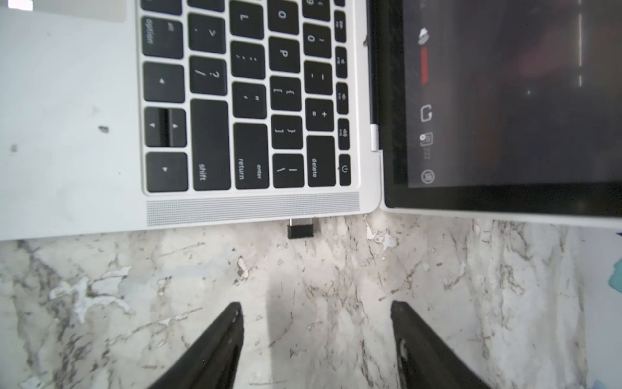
If you stretched a string from the point at [490, 333] straight to the point at [536, 119], how long would it be? Roughly is fine.
approx 0.17 m
If you stretched a string from the point at [118, 250] straight to the point at [545, 160], how long would it be? Roughly is fine.
approx 0.18 m
If you stretched a string from the point at [333, 86] straight to the point at [530, 137], how long would it be? Roughly is fine.
approx 0.09 m
distance camera the point at [490, 333]
Roughly is fine.
About 0.17 m from the camera.
Need depth of the point at [118, 250] from the camera. Roughly is fine.
Maybe 0.10 m.
